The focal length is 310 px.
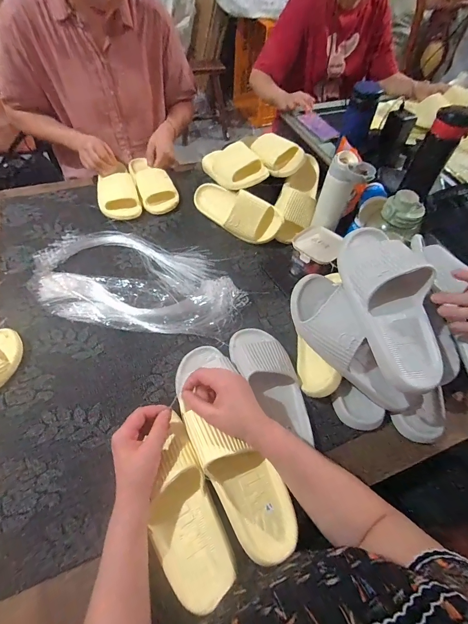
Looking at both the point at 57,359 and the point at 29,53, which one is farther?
the point at 29,53

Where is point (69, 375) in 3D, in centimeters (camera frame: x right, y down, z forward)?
(-30.2, 11.6, 56.8)

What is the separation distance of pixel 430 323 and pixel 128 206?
2.438 feet

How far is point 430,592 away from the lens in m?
0.233

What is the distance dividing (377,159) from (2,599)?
1135 mm

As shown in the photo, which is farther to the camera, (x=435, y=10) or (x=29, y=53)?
(x=435, y=10)

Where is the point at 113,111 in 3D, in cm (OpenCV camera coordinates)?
(-34.6, -57.6, 88.7)

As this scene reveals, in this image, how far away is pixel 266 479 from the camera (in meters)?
0.450

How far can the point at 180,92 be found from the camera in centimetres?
95.4

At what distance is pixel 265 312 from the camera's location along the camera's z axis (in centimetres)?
68.1

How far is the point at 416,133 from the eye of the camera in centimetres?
92.5

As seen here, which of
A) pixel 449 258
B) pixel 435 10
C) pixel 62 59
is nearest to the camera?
pixel 449 258

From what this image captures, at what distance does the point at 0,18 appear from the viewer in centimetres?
72.7

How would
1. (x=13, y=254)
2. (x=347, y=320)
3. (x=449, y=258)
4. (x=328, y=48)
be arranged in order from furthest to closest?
(x=328, y=48)
(x=13, y=254)
(x=449, y=258)
(x=347, y=320)

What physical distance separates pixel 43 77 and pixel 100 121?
6.12 inches

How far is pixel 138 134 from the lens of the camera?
95.9 centimetres

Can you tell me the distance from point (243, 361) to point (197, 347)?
98 mm

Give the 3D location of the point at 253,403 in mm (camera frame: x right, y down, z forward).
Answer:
(28, 132, 449)

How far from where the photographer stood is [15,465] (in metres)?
0.474

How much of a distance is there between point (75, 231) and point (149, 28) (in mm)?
574

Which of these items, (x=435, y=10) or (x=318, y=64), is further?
(x=435, y=10)

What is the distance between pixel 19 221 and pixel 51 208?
0.271ft

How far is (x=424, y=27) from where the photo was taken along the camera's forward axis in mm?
1732
